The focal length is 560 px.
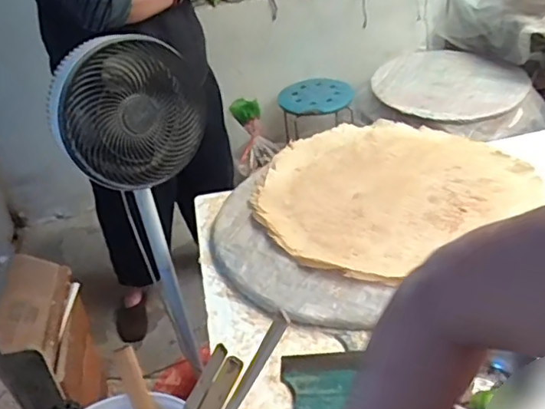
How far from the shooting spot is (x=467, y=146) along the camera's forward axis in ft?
4.484

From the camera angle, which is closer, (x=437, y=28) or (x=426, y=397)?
(x=426, y=397)

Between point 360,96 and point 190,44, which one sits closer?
point 190,44

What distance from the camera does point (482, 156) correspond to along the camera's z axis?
4.247 feet

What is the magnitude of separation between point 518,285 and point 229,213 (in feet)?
3.092

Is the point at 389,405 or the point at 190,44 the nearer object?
the point at 389,405

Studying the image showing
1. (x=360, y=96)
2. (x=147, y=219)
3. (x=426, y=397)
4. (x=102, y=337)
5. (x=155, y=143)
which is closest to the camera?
(x=426, y=397)

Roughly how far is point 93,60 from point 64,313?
0.696m

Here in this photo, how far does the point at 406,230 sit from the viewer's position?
1132 millimetres

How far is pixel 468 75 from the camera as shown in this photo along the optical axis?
2189mm

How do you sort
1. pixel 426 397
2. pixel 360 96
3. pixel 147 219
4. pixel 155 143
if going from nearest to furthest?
pixel 426 397, pixel 155 143, pixel 147 219, pixel 360 96

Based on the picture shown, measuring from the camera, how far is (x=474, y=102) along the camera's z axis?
200.4 centimetres

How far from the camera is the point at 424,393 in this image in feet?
1.329

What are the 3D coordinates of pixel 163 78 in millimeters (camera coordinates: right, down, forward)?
(-209, -243, 1086)

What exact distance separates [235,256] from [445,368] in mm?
770

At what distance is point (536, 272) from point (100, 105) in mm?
865

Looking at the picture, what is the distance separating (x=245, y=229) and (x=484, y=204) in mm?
503

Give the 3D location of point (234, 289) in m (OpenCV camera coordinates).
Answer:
(-0.073, 0.163, 1.078)

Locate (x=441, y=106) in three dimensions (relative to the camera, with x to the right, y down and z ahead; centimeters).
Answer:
(62.6, -36.4, 205.4)

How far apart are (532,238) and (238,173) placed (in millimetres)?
2156

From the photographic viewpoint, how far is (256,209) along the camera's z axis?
4.077 feet

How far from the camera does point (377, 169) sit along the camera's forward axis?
1.337 metres

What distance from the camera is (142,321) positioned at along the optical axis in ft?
6.419
